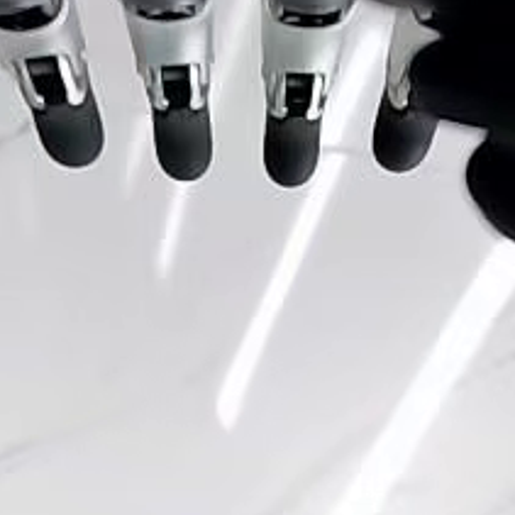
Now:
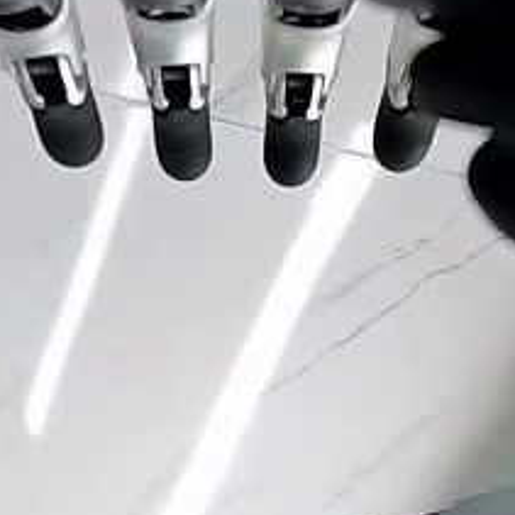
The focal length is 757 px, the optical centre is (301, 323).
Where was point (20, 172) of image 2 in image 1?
[226, 190]
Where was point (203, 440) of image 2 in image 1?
[364, 434]
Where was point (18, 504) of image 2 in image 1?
[203, 464]
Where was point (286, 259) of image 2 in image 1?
[450, 277]
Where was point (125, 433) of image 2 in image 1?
[295, 416]
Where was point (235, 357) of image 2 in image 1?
[397, 361]
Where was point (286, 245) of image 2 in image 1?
[450, 264]
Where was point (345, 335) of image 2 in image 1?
[506, 353]
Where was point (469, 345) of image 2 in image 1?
out of view
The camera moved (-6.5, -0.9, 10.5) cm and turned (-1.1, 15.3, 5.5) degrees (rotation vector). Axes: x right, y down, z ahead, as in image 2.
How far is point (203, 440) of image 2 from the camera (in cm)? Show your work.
Match in image 1: (364, 434)
Lens distortion: small
Corrected for the turn = (364, 434) rotated by (1.1, -15.3, -5.5) degrees = (170, 424)
Parallax in x = 170 - 203 = -33 px
Pixels from centre = 170 - 301 = -131 px
Depth = (focal length × move right - pixels from centre × move ahead) / parallax = (757 × (-6.5) - (-131) × 10.5) / (-33) = (-4920.5 - (-1375.5)) / (-33) = -3545 / (-33) = 107.4 cm
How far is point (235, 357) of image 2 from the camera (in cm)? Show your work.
Match in image 1: (397, 361)
Lens distortion: small
Corrected for the turn = (397, 361) rotated by (1.1, -15.3, -5.5) degrees = (196, 347)
Parallax in x = 196 - 235 = -39 px
Pixels from centre = 196 - 301 = -105 px
Depth = (focal length × move right - pixels from centre × move ahead) / parallax = (757 × (-6.5) - (-105) × 10.5) / (-39) = (-4920.5 - (-1102.5)) / (-39) = -3818 / (-39) = 97.9 cm
